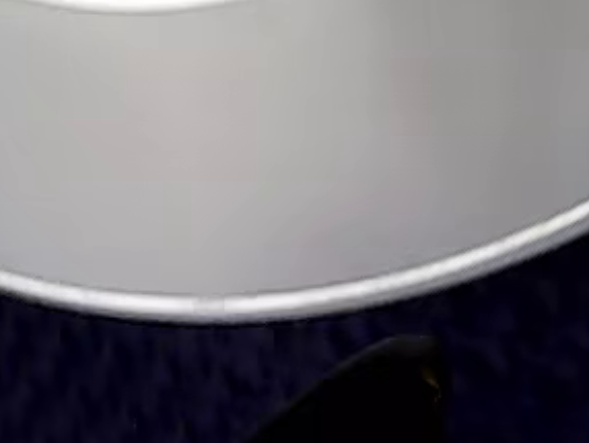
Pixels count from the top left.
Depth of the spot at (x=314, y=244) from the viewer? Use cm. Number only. 13.5
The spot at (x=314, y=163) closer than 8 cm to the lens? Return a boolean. false
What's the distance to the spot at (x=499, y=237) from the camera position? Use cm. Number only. 12.1
